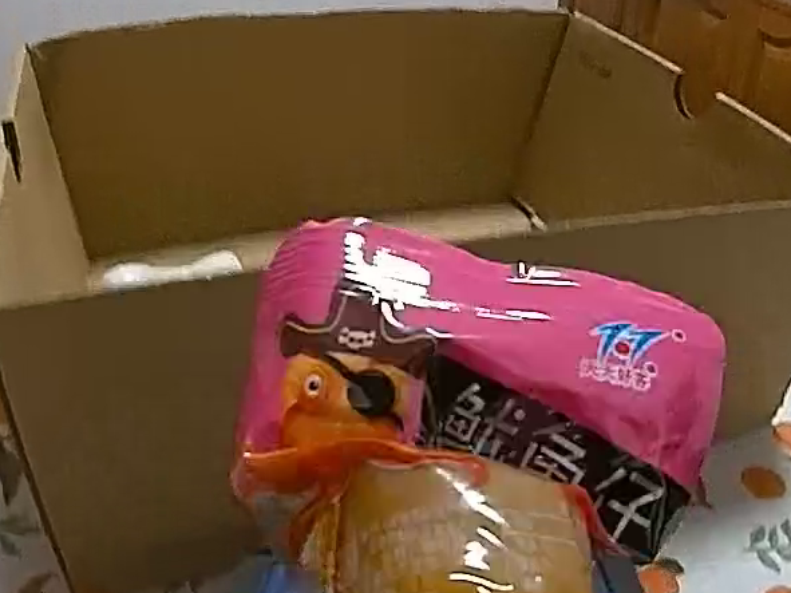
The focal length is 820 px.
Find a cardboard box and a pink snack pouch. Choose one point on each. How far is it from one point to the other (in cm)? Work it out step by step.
Cardboard box: pixel (510, 133), depth ≈ 47.8 cm
Pink snack pouch: pixel (391, 339), depth ≈ 11.9 cm
Gap in the image plane ≈ 14.4 cm
Depth gap = 47.8 - 11.9 = 35.9 cm
Straight-line distance = √(gap in the image plane² + depth gap²) = √(14.4² + 35.9²) = 38.7 cm
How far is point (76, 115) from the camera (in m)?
0.368
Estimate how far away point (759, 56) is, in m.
1.629
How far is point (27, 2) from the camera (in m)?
1.712
